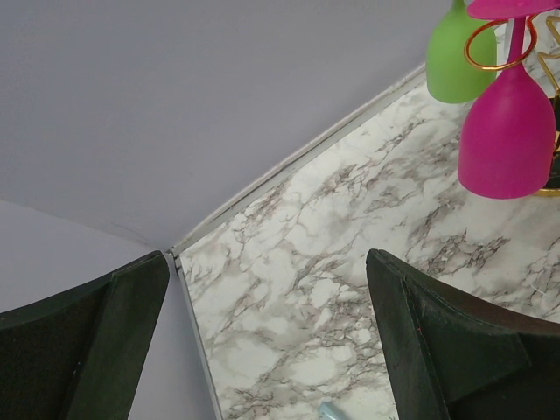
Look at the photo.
> Say which is nearer to the lens: the point at (x=118, y=86) or the point at (x=297, y=98).
the point at (x=118, y=86)
> Say which is nearer to the lens: the point at (x=155, y=407) or the point at (x=21, y=93).
the point at (x=21, y=93)
> Say which is nearer to the lens: the point at (x=457, y=383) or the point at (x=45, y=224).
the point at (x=457, y=383)
> what is distance of the point at (x=456, y=213) to the camera
53.7 centimetres
> I'm wondering how far the point at (x=155, y=407) is from the point at (x=457, y=383).
60.4 centimetres
> how far is the point at (x=45, y=224) from the point at (x=456, y=213) in real life
68.3 centimetres
> How far does the point at (x=297, y=98) sit from the point at (x=118, y=86)?
30.1 centimetres
